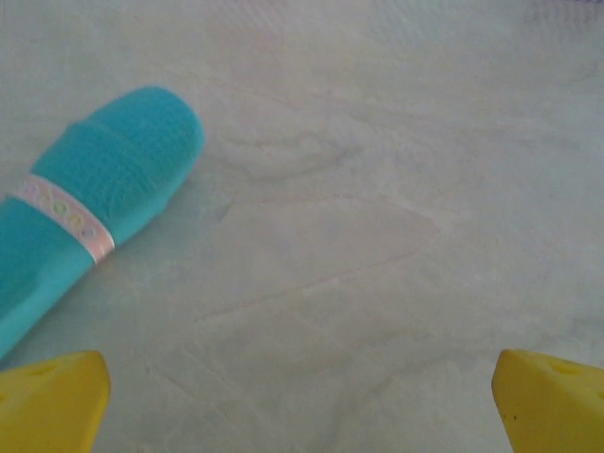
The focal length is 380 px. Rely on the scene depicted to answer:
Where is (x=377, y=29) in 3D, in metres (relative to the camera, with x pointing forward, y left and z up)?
(0.298, -0.059, 0.154)

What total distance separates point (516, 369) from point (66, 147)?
15.0cm

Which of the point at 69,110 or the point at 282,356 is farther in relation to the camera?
the point at 69,110

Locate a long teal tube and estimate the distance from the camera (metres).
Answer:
(79, 212), 0.123 metres

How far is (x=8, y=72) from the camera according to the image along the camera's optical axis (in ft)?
0.699

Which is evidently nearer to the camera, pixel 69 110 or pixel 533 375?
pixel 533 375

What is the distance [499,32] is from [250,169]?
27.0cm

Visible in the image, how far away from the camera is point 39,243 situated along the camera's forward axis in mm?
116

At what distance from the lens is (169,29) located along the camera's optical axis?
0.855 feet

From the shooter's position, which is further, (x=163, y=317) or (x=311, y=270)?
(x=311, y=270)

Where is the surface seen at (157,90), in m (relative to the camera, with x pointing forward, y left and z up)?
(0.157, 0.060, 0.057)

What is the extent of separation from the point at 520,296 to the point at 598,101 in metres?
0.200

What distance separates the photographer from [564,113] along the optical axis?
0.261 meters

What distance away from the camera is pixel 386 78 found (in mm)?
258

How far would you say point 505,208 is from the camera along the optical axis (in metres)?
0.198

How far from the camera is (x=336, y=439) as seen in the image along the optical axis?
0.410 ft

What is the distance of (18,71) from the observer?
0.215 m

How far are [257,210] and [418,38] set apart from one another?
216 mm
